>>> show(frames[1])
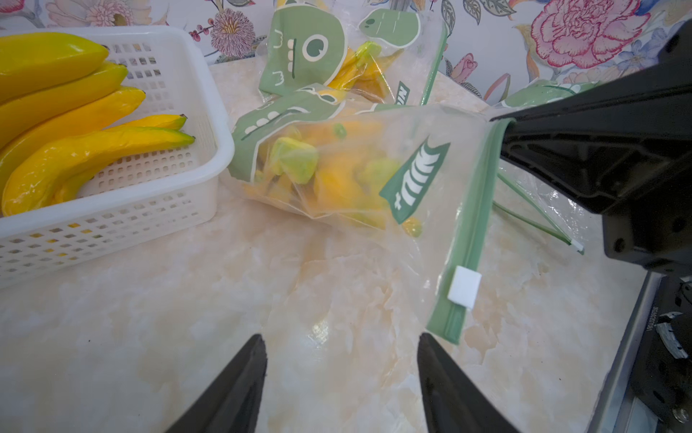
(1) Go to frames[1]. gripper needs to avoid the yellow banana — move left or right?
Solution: Right.
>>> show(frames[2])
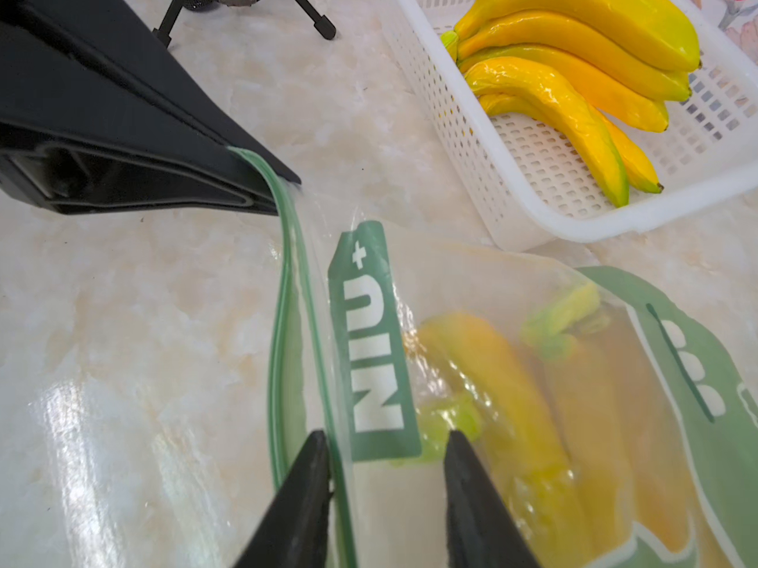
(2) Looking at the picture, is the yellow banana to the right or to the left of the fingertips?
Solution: Right.
